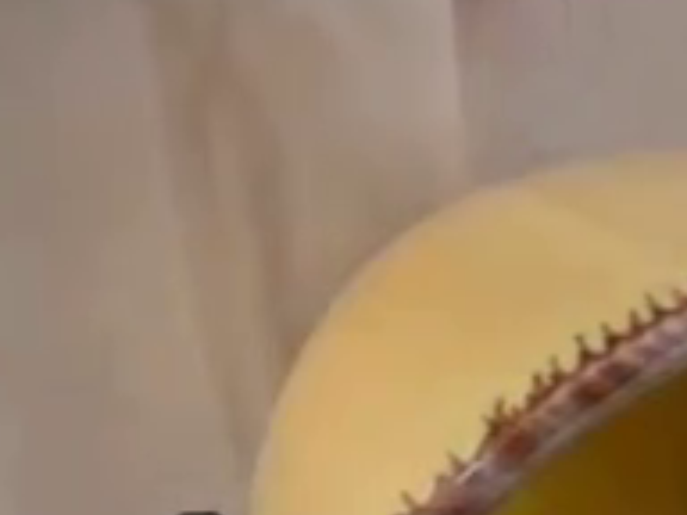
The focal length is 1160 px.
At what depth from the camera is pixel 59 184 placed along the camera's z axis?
169mm

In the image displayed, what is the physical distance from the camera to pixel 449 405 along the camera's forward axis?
0.073m

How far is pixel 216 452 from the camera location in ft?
0.574

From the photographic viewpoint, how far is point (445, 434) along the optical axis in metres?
0.069

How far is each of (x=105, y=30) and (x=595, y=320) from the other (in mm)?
116

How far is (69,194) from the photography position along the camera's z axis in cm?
16.9

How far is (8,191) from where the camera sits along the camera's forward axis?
0.168 meters

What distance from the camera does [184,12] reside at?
0.169m

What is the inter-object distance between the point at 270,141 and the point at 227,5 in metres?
0.020

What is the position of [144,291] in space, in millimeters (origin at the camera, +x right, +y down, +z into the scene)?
(-30, 5, 172)

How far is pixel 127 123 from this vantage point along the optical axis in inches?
6.65

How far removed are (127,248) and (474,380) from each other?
0.348ft

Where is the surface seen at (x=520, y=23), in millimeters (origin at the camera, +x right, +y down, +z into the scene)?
(24, -33, 175)

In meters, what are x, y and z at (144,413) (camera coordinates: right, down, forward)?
(-0.030, 0.024, 0.173)

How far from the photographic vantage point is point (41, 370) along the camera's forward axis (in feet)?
0.560

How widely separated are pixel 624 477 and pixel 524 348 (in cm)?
8.5

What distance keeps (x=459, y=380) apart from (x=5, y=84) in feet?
0.368
